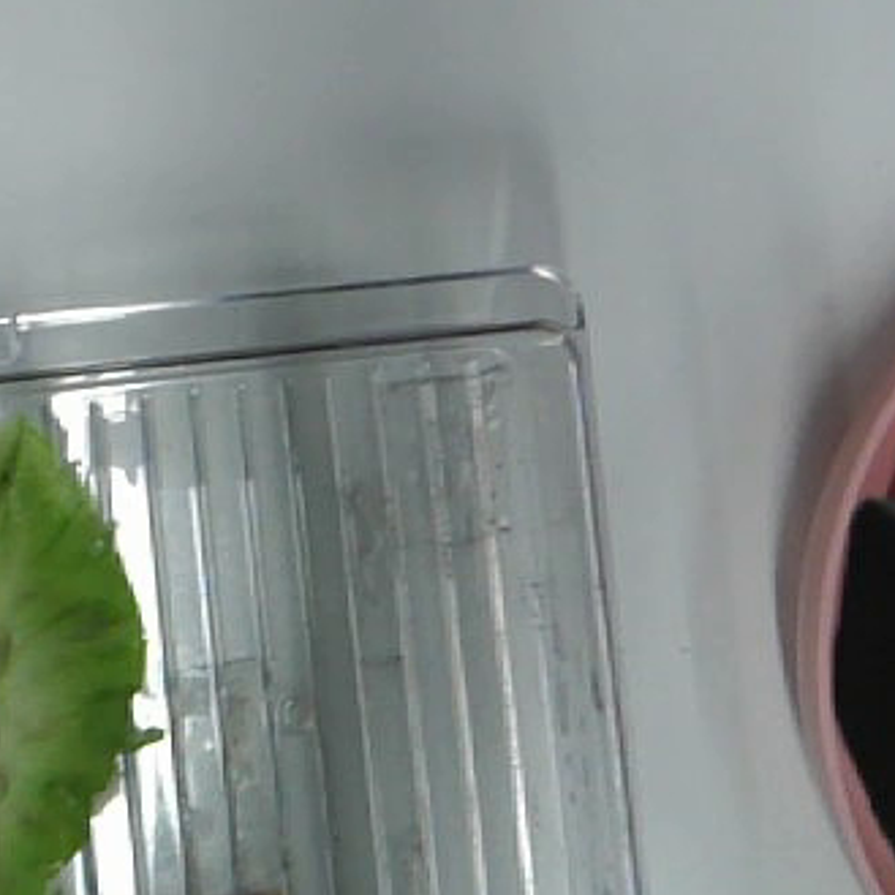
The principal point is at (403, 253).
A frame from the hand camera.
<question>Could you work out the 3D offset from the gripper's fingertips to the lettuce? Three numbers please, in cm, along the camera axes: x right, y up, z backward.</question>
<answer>(-7.4, -4.5, -17.3)</answer>
